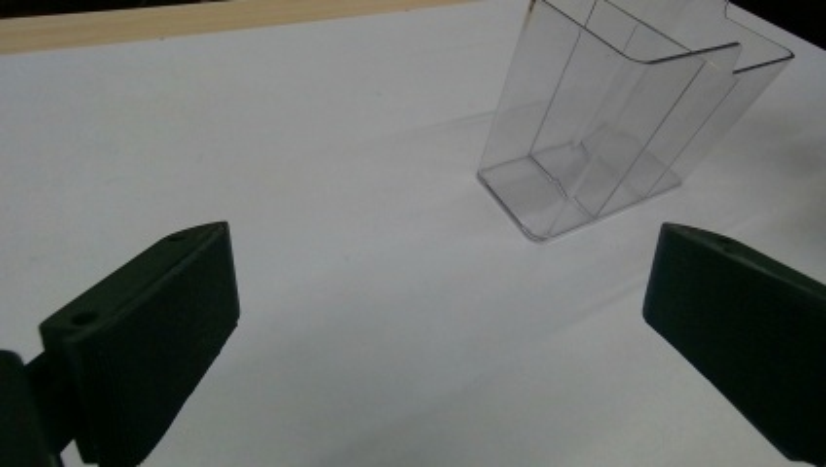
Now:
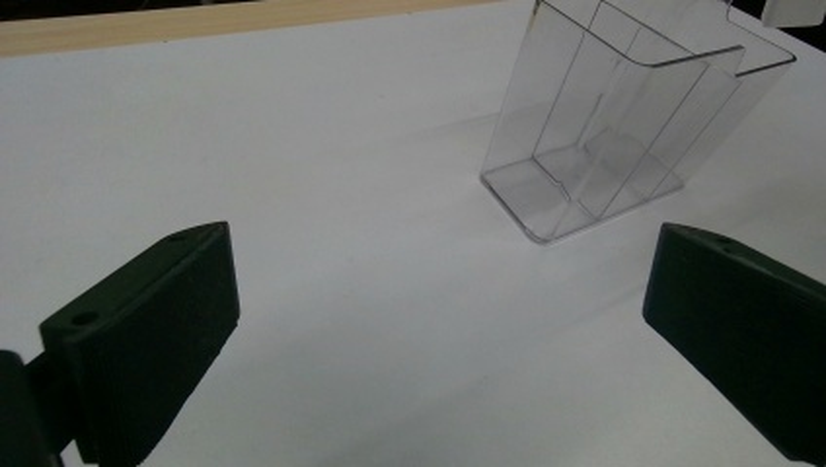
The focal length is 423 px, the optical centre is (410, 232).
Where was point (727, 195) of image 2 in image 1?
[725, 193]
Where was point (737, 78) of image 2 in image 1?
[734, 75]
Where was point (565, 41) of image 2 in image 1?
[562, 39]
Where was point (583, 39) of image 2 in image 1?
[579, 37]
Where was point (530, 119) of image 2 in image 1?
[527, 117]
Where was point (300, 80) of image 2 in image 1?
[297, 78]
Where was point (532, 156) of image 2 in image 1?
[529, 154]
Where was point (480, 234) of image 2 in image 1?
[477, 232]
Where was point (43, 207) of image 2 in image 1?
[39, 206]
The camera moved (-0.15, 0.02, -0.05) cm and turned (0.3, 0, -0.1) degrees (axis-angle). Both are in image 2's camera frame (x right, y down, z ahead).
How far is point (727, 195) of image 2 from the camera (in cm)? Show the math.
Same point in image 1: (725, 193)
Lens distortion: small
Corrected for the turn = (725, 193) rotated by (-0.3, 0, 0.1) degrees = (725, 196)
Shift in x = 725 − 727 = -2 px, too small to triangulate
Depth by eye ≈ 26.7 cm
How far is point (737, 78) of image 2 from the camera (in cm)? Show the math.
Same point in image 1: (734, 75)
Lens distortion: small
Corrected for the turn = (734, 75) rotated by (-0.3, 0, 0.1) degrees = (734, 78)
Shift in x = 734 − 737 = -3 px, too small to triangulate
Depth by eye ≈ 18.1 cm
